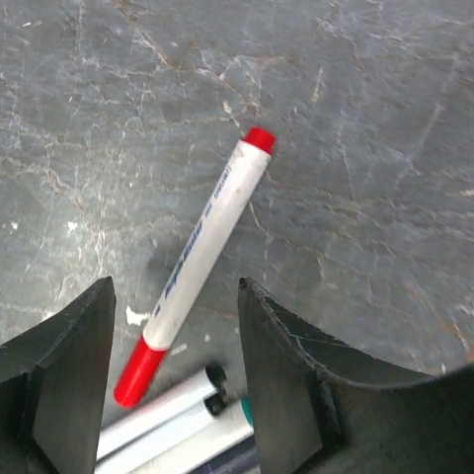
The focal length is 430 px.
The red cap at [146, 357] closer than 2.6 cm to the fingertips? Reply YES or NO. NO
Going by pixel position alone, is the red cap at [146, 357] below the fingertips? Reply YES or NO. YES
